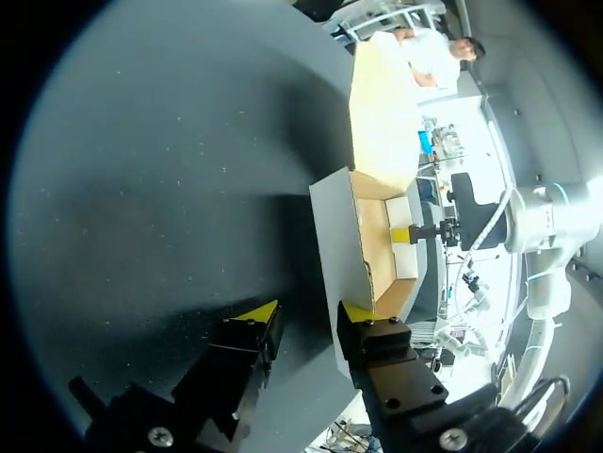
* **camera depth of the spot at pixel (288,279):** 138 millimetres
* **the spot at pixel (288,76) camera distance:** 164 millimetres
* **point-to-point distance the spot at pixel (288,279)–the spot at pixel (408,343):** 92 millimetres
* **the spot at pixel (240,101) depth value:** 118 millimetres
